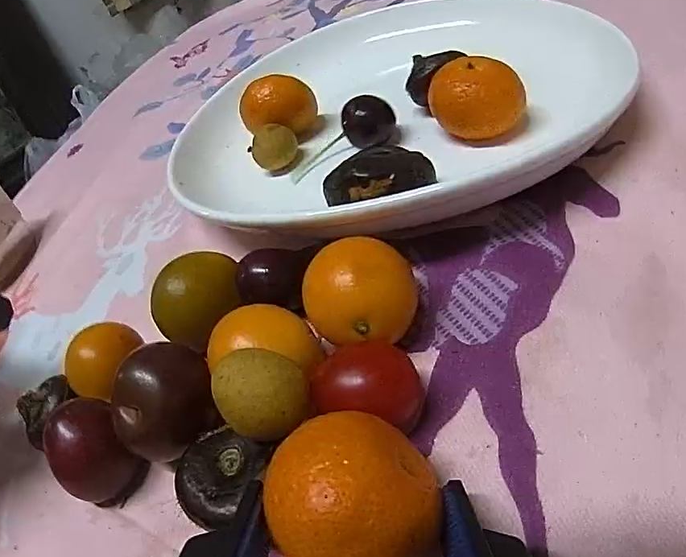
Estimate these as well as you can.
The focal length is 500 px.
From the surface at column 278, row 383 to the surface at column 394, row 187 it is 8.7 cm.
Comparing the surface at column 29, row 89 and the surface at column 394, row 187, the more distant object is the surface at column 29, row 89.
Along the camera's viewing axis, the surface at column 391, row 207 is 16.1 cm out.
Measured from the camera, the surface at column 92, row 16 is 127.3 cm away.
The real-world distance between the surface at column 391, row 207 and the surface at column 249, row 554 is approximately 11.3 cm.
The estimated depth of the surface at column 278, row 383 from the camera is 12.6 cm.
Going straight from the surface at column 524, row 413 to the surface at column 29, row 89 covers 176.1 cm.
